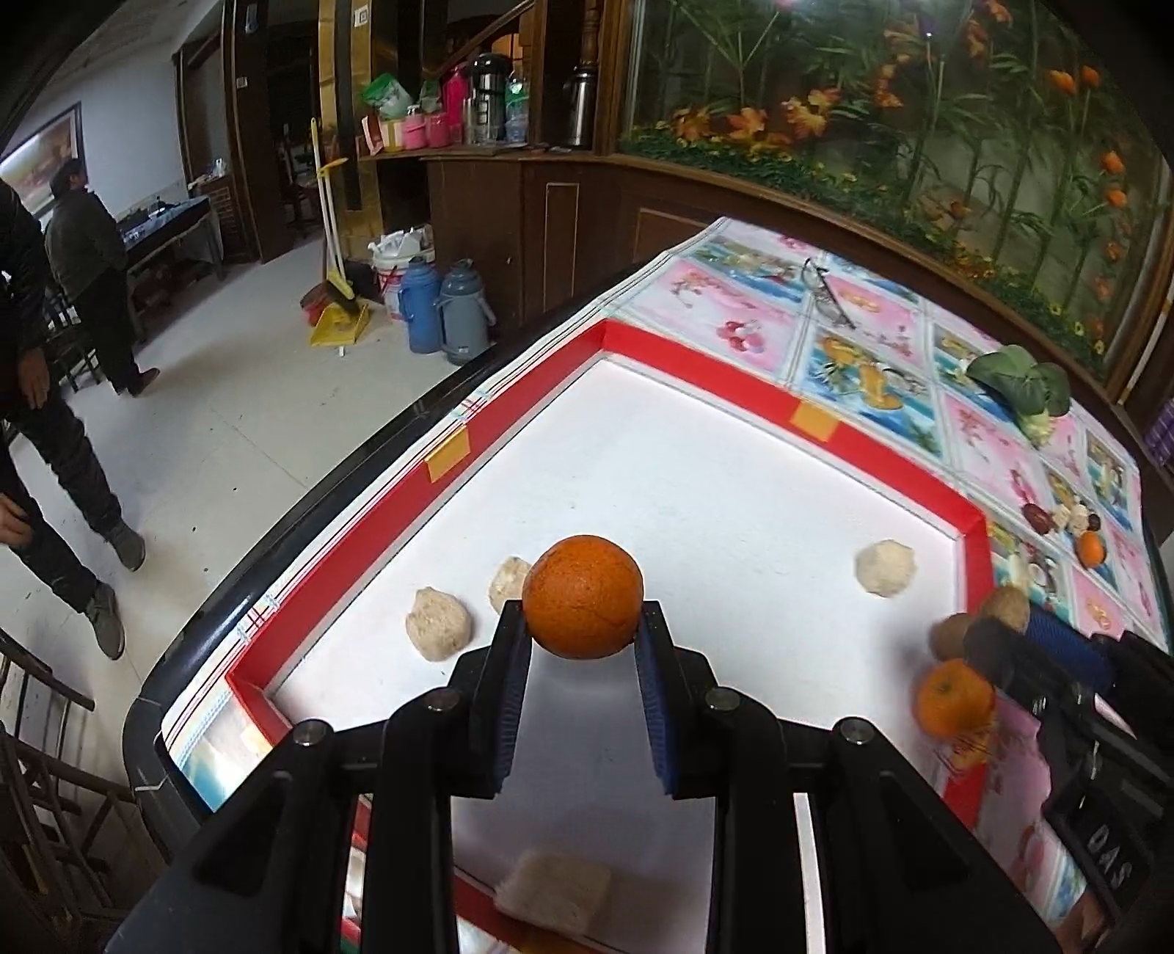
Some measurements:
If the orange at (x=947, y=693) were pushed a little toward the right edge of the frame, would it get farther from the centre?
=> yes
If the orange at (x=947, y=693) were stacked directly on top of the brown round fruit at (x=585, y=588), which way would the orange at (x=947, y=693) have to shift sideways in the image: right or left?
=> left
